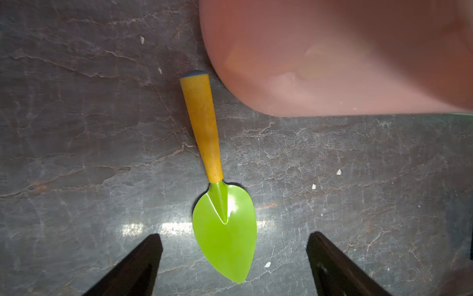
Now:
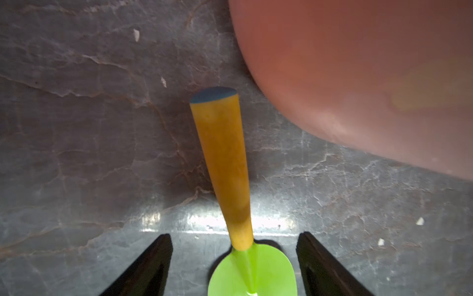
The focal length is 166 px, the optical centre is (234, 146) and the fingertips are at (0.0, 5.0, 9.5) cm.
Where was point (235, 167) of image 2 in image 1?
[208, 118]
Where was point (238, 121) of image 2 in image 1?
[208, 90]
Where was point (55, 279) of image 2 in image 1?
[77, 210]
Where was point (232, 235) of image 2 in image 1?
[208, 171]
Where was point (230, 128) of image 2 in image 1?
[204, 92]
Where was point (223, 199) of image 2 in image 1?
[201, 141]
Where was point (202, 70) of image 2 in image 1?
[185, 64]
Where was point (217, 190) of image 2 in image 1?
[197, 135]
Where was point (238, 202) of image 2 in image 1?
[211, 143]
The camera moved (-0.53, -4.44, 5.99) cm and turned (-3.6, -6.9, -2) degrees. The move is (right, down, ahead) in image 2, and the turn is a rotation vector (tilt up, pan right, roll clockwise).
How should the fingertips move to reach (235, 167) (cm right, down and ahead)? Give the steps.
In image 1: (208, 118)
Lens distortion: small
With the camera's turn undone = (208, 118) rotated by (3.6, 6.9, 2) degrees = (229, 107)
Disparity in y = 107 - 167 = -60 px
Pixels from centre = 107 - 146 = -39 px
Depth = (focal length × move down - pixels from centre × move ahead) / disparity = (166 × (-4.44) - (-39) × 5.99) / (-60) = (-737.04 - (-233.61)) / (-60) = -503.43 / (-60) = 8.4 cm
Right of the camera = (x - centre x) × depth / focal length = (235 - 234) × 8.4 / 166 = 0.1 cm
Down from the camera = (y - centre y) × depth / focal length = (167 - 146) × 8.4 / 166 = 1.1 cm
Offset = (right, down, depth) - fingertips = (0.1, 1.1, 8.4) - (0.0, 5.0, 9.5) = (0.1, -3.9, -1.1) cm
Would the fingertips close on that exact spot? no
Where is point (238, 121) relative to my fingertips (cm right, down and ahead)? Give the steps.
In image 1: (208, 90)
Lens distortion: small, but non-square pixels can throw off triangulation
Depth by eye ≈ 8.6 cm
Right of the camera = (x - centre x) × depth / focal length = (238 - 234) × 8.6 / 166 = 0.2 cm
Down from the camera = (y - centre y) × depth / focal length = (121 - 146) × 8.6 / 166 = -1.3 cm
Offset = (right, down, depth) - fingertips = (0.2, -1.3, 8.6) - (0.0, 5.0, 9.5) = (0.2, -6.3, -0.9) cm
Would the fingertips close on that exact spot? no
